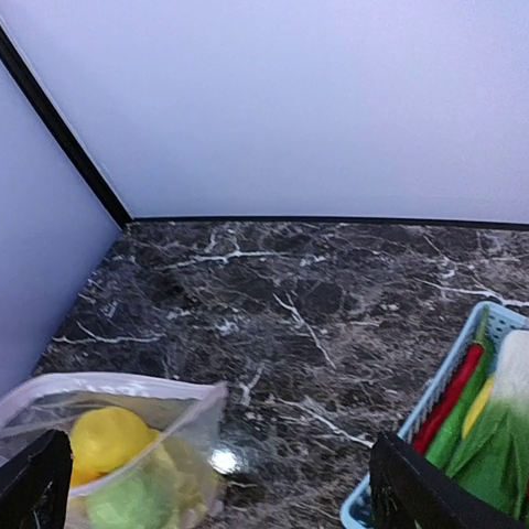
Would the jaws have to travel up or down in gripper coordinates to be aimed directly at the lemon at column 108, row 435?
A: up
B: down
B
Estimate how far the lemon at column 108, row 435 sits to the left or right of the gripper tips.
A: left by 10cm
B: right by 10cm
A
